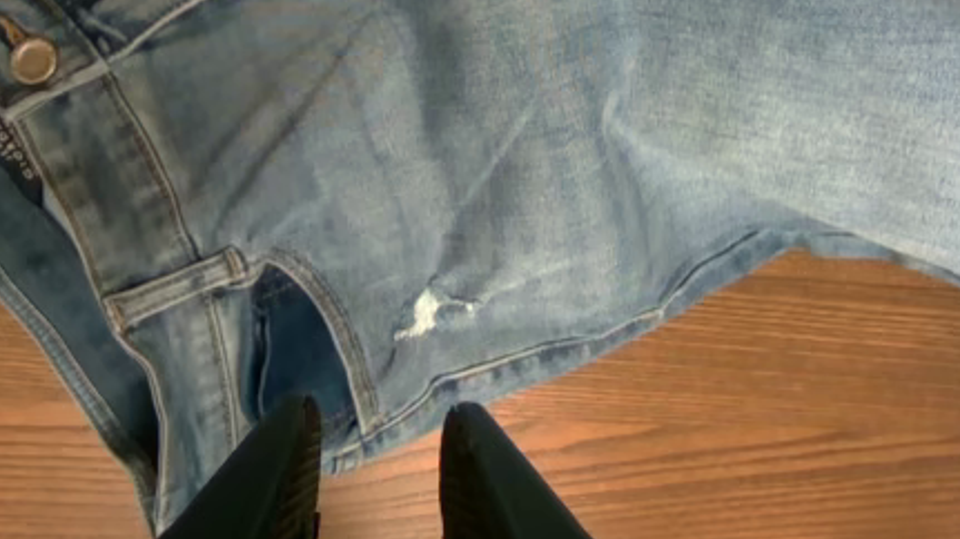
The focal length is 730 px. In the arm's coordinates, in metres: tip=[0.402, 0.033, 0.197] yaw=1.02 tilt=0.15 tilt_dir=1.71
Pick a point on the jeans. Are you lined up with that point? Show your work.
Jeans: pixel (355, 70)
Where the gripper would land: (324, 78)
Gap right in the image ≈ 0.012 m
Gap up in the image ≈ 0.004 m
Image right, in the arm's axes = (cos(yaw), sin(yaw)) = (cos(1.02), sin(1.02)) = (0.523, 0.852)
Image up, in the arm's axes = (-sin(yaw), cos(yaw)) = (-0.852, 0.523)
Move = gap right * image right + gap up * image up = 0.012 * (0.523, 0.852) + 0.004 * (-0.852, 0.523) = (0.003, 0.012) m
Goal = tip + move = (0.402, 0.033) + (0.003, 0.012) = (0.405, 0.045) m
Length of the move = sqrt(0.003^2 + 0.012^2) = 0.012 m
Lined up (within 0.02 m)? 0.012 < 0.02, so yes
